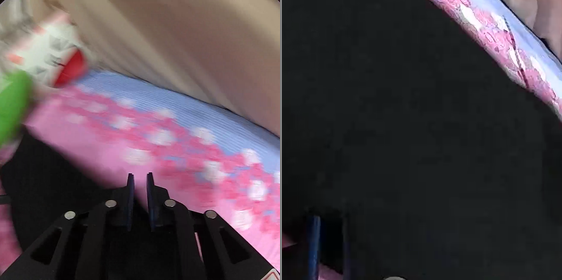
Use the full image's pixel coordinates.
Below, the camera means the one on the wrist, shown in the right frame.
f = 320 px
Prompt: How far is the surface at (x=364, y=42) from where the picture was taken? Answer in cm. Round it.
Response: 17

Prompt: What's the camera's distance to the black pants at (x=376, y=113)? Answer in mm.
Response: 161

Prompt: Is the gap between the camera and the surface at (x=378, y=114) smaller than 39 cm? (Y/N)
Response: Y.

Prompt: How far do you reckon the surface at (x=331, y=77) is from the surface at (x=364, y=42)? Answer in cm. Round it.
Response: 4

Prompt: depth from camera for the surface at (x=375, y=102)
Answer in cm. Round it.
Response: 16

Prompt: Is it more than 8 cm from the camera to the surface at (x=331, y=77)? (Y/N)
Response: Y.

